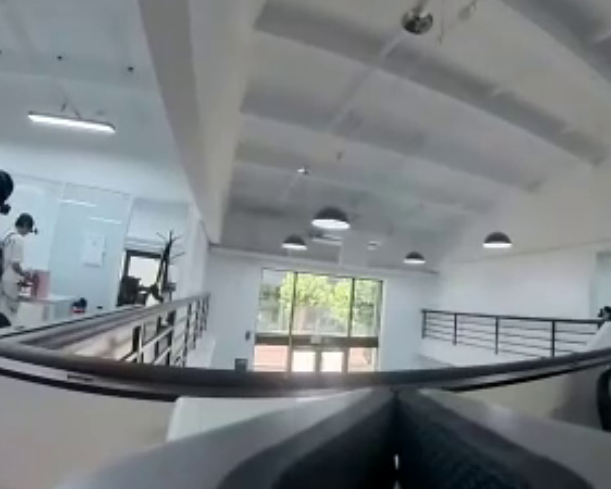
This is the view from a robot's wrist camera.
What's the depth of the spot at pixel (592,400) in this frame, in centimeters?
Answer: approx. 77 centimetres
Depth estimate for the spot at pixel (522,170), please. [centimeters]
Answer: approx. 462 centimetres
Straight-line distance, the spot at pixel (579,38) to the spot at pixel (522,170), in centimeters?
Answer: approx. 294 centimetres
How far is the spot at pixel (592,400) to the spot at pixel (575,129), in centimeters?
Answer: approx. 437 centimetres
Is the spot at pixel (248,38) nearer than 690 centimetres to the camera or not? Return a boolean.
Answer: true
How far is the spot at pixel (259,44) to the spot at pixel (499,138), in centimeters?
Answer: approx. 334 centimetres
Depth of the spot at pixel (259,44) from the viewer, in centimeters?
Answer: approx. 305 centimetres
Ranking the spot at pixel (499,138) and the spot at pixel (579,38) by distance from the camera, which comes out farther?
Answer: the spot at pixel (499,138)
